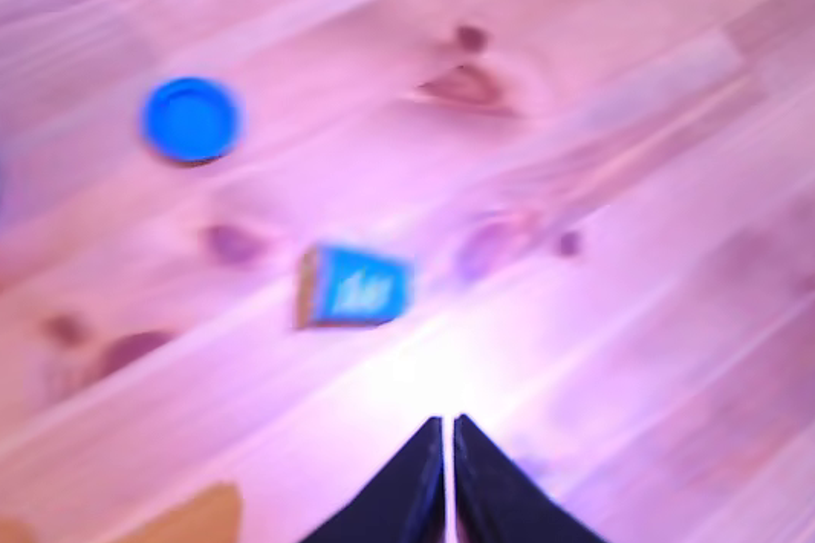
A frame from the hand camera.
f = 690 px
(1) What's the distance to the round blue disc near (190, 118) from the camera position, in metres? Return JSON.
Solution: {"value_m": 0.286}
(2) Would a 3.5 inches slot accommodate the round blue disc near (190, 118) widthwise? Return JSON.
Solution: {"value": true}
